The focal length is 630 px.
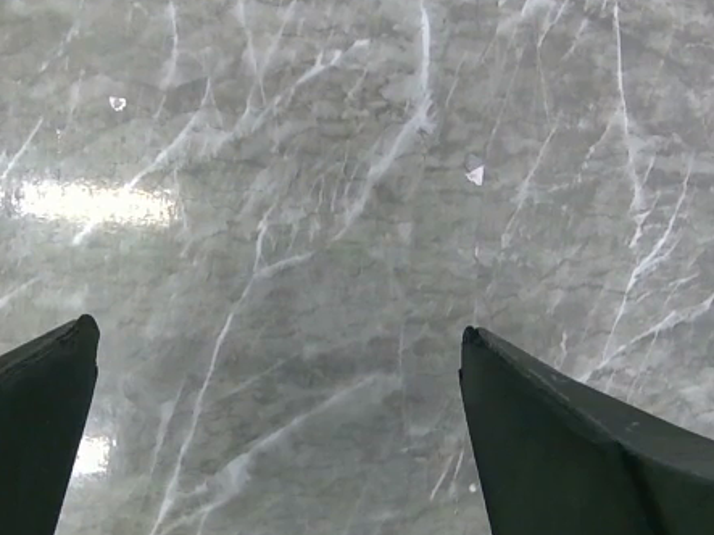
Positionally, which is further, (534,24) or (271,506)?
(534,24)

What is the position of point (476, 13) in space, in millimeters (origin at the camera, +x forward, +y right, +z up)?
(321, 60, 128)

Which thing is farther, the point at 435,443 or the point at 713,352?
the point at 713,352

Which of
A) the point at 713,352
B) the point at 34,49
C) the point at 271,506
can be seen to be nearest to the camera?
the point at 34,49

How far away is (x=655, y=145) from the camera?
0.35m

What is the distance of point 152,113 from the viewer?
0.922ft

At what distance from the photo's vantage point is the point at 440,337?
0.32 metres

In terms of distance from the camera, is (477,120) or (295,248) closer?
(295,248)

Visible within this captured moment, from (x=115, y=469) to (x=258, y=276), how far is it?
0.11 m

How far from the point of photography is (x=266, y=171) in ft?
0.97

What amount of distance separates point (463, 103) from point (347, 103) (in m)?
0.06

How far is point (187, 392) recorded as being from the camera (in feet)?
0.95

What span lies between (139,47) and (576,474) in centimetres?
26.3

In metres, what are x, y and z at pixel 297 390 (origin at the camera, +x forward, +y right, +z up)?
(0.302, -0.029, -0.059)

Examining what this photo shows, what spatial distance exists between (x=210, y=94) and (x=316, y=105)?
1.99 inches

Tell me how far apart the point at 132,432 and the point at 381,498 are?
0.12 m

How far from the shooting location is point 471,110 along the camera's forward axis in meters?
0.32

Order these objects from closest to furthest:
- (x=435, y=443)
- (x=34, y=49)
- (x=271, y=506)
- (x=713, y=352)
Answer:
(x=34, y=49)
(x=271, y=506)
(x=435, y=443)
(x=713, y=352)

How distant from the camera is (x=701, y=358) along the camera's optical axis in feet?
1.18

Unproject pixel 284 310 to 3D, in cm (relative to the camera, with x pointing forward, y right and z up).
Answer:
(29.9, -3.5, -2.0)

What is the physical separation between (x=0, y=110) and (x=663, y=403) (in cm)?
36.4

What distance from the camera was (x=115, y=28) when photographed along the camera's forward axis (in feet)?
0.91

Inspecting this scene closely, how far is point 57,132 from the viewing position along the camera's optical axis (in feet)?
0.89
